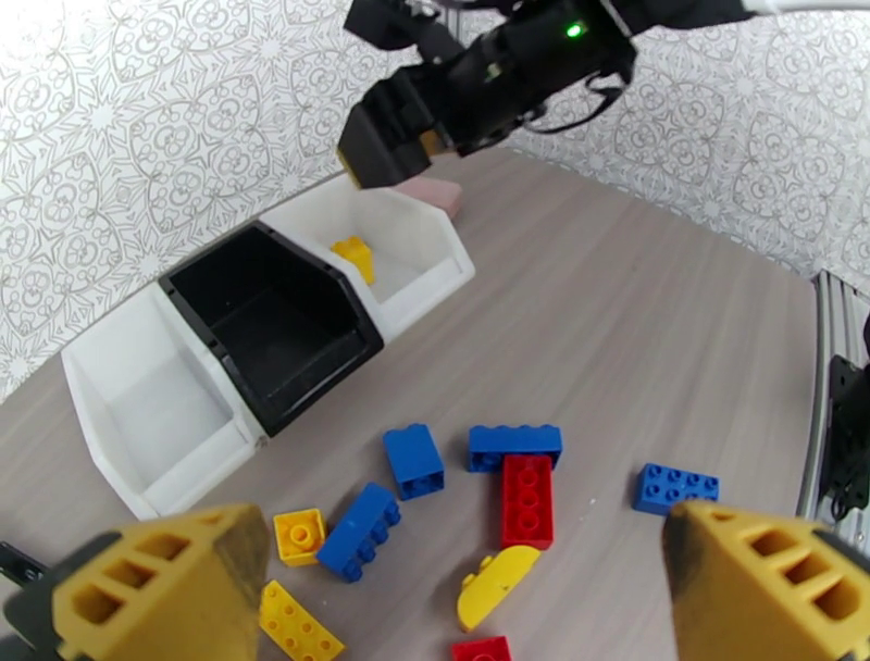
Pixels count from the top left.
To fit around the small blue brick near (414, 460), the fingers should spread 3.1 centimeters.
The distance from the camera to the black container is 41.9 centimeters.
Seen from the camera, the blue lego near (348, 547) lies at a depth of 23.7 centimeters.
